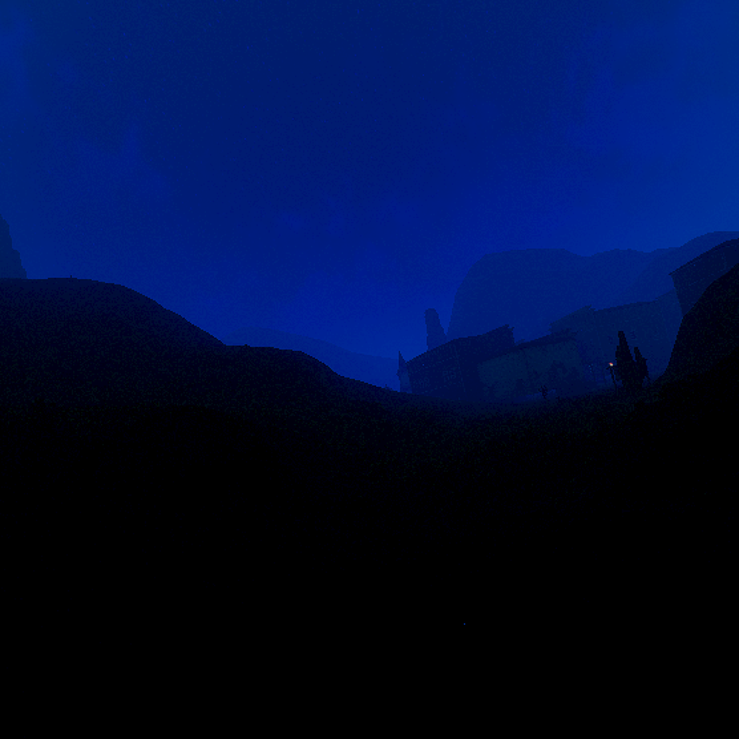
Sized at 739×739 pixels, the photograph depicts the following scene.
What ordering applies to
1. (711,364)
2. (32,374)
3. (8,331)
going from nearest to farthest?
1. (711,364)
2. (32,374)
3. (8,331)

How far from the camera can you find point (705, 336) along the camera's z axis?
21.4 meters

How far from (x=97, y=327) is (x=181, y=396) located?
45.3 ft

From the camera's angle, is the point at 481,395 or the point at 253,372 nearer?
the point at 253,372

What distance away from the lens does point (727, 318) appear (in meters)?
20.2

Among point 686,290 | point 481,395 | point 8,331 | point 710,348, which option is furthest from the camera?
point 481,395

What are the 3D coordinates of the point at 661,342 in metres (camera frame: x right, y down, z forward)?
(48.15, -4.46, 68.62)

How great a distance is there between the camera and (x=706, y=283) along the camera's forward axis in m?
42.9

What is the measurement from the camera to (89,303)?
37.8 metres

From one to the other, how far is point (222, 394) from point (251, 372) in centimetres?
403

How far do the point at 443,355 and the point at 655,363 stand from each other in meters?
35.1

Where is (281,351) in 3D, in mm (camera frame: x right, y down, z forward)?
(-7599, -1496, 37036)

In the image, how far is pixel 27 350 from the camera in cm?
2656

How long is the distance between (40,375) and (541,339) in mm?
60339

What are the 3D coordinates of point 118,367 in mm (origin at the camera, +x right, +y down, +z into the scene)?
(-15663, -81, 27297)

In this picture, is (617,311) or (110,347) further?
(617,311)

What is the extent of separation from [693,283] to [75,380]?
184ft

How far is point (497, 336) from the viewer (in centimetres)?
6889

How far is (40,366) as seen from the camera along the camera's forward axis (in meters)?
24.4

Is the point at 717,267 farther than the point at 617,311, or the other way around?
the point at 617,311

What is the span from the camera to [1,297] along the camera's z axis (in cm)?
3620

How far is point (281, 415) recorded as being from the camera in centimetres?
1940

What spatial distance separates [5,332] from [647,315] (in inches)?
3177
